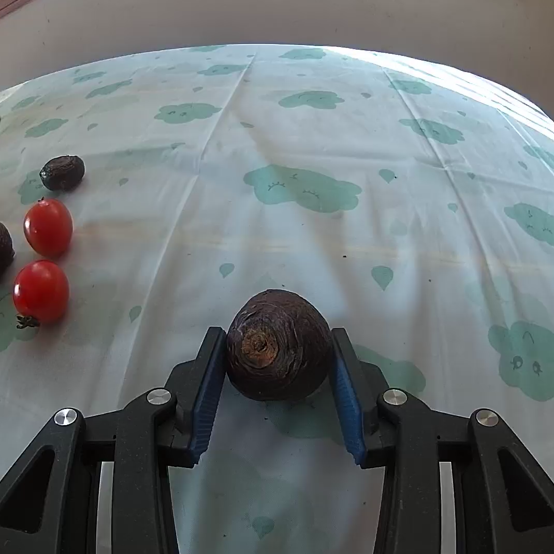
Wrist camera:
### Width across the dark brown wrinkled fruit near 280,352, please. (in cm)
3.6cm

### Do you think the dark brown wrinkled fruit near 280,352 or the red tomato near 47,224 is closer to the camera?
the dark brown wrinkled fruit

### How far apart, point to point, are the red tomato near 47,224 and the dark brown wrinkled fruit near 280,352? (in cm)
14.3cm

